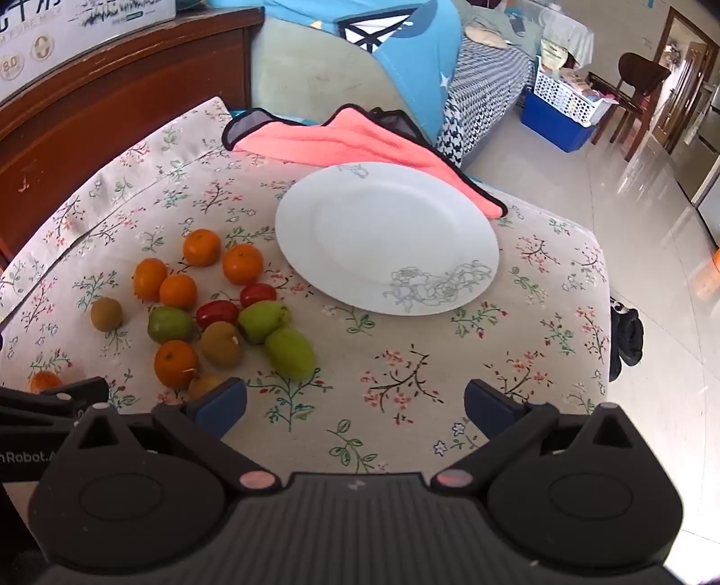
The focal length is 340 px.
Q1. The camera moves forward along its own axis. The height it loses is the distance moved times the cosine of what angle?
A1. 38 degrees

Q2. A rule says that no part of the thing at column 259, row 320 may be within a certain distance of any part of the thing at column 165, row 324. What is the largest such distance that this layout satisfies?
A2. 34 millimetres

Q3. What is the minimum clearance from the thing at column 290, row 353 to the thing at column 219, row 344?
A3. 16 millimetres

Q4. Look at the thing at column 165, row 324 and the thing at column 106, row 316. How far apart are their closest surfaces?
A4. 36 millimetres

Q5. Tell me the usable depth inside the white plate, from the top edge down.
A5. 12 millimetres

